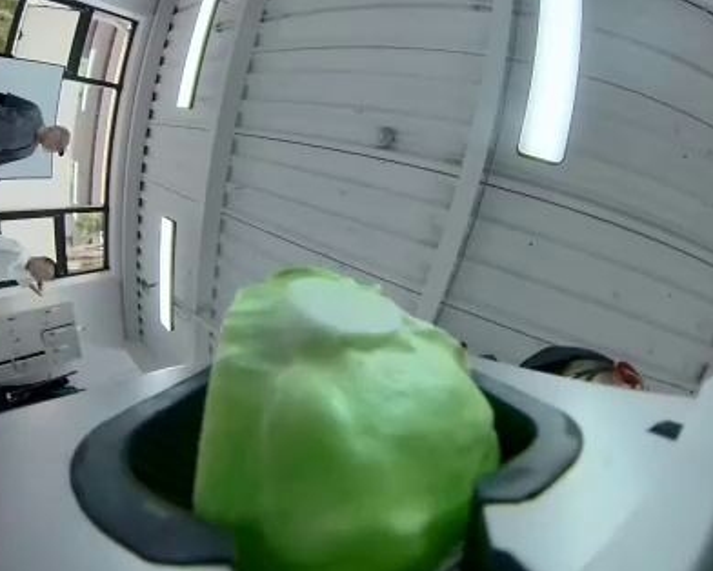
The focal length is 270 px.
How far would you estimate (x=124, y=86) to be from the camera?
2.14 meters

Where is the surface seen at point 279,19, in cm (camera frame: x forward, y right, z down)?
(147.9, -57.1, -207.8)

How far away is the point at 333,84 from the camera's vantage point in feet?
4.92

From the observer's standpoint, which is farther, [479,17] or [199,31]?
[199,31]

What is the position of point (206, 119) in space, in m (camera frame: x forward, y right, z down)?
(2.035, -1.407, -1.530)

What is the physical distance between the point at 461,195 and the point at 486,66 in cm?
68.6

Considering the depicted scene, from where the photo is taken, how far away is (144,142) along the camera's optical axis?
2582 millimetres

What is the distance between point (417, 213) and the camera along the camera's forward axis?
60.97 inches

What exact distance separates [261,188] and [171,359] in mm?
2915

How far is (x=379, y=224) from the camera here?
1.66 meters

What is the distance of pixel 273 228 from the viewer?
200.1 cm

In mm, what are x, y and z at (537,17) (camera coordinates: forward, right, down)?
(932, 1064, -1387)

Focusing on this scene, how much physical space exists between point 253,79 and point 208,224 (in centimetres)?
131.1

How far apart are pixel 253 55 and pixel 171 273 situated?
2.09 metres

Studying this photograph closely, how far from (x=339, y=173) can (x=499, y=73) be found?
1092 millimetres

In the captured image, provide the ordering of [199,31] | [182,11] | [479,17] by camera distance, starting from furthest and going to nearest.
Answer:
[182,11] → [199,31] → [479,17]

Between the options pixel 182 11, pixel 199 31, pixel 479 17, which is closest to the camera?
pixel 479 17

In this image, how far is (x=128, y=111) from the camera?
89.12 inches

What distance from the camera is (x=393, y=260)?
1.69 metres

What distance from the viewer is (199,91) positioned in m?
2.00

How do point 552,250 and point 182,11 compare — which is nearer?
point 552,250

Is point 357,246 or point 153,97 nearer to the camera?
point 357,246

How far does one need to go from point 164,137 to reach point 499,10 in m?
3.35
